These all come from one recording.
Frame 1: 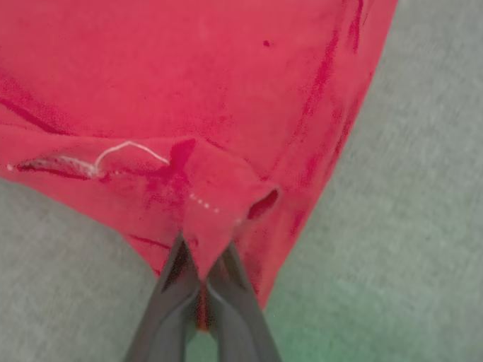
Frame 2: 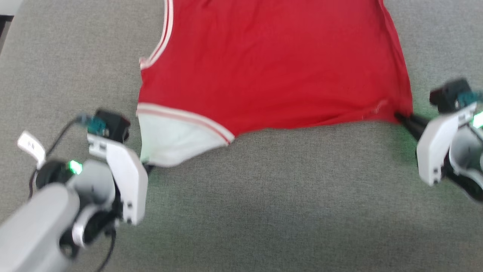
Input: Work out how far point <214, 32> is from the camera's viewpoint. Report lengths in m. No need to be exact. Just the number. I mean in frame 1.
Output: 0.13
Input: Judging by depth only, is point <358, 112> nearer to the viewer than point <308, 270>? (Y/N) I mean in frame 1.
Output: N
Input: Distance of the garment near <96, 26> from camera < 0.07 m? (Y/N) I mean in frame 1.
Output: N
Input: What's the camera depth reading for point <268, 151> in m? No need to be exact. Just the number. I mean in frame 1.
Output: 0.12
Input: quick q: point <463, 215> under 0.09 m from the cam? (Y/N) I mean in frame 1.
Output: N
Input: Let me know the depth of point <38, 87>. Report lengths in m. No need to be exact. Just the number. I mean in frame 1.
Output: 0.11
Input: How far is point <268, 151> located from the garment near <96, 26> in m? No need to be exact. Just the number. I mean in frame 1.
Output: 0.08
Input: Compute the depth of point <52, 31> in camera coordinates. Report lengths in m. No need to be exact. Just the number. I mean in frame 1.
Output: 0.12
